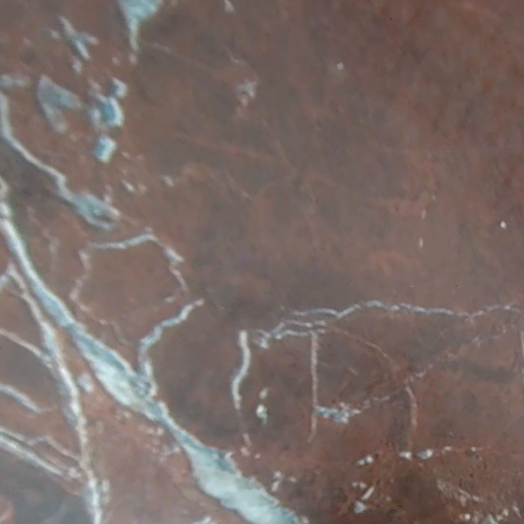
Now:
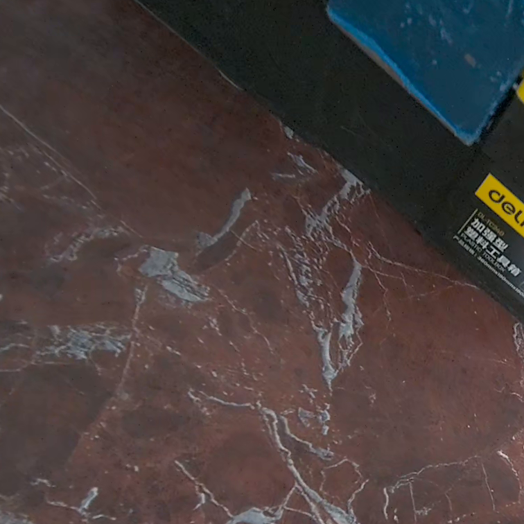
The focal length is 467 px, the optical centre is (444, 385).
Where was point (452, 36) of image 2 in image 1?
out of view
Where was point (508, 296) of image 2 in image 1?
out of view
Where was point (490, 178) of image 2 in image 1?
out of view
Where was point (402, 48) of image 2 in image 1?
out of view
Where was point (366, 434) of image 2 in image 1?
[214, 184]
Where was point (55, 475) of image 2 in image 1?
out of view
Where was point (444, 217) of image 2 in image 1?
out of view
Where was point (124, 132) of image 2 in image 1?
out of view
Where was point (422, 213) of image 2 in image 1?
out of view
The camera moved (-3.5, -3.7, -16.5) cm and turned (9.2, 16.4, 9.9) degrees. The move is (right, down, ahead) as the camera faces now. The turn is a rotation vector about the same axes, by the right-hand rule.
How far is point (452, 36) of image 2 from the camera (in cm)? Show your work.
Same point in image 1: out of view, so can't triangulate
Depth by eye ≈ 14.2 cm
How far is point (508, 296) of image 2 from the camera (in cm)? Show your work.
Same point in image 1: out of view, so can't triangulate
Depth by eye ≈ 26.8 cm
